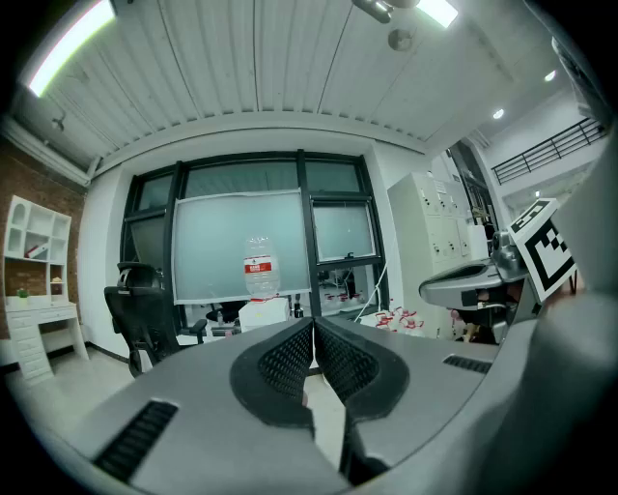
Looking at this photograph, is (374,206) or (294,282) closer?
(294,282)

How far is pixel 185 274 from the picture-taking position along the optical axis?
4.429 feet

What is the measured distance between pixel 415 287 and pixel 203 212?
244.8cm

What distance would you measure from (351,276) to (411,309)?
934 mm

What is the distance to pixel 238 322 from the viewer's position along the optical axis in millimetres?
1232

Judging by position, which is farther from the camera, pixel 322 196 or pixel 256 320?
pixel 322 196

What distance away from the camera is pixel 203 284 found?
4.525ft

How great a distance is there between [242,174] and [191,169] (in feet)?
2.551

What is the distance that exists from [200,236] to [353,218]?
6.067 feet

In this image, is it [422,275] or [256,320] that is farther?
[422,275]

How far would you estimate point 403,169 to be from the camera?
1658mm

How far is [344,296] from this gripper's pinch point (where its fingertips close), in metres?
2.075

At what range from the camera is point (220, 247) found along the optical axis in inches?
57.63

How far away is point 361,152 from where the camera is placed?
1.792m

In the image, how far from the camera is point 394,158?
166.2cm

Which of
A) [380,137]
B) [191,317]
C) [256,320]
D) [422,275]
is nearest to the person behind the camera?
[256,320]

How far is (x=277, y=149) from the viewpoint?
165.0 centimetres

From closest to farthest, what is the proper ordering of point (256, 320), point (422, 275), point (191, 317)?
point (256, 320), point (422, 275), point (191, 317)

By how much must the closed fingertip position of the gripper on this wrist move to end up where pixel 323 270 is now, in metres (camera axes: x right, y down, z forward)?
(0.143, 0.199, 1.456)

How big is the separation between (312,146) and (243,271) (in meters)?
1.732

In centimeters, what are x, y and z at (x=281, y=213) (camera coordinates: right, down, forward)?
(-32.8, -38.9, 163.3)

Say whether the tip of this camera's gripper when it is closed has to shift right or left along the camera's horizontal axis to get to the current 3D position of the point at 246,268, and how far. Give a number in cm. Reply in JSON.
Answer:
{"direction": "left", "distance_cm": 42.3}

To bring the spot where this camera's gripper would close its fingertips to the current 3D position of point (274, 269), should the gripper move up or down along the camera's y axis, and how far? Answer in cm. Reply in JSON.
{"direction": "down", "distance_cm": 9.4}

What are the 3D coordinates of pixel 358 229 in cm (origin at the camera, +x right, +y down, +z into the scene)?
(61.4, -22.0, 178.2)

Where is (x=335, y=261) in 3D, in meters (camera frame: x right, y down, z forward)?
(0.284, 0.161, 1.603)

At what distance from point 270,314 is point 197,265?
1181 mm

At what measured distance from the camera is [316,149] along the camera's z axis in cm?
172.2
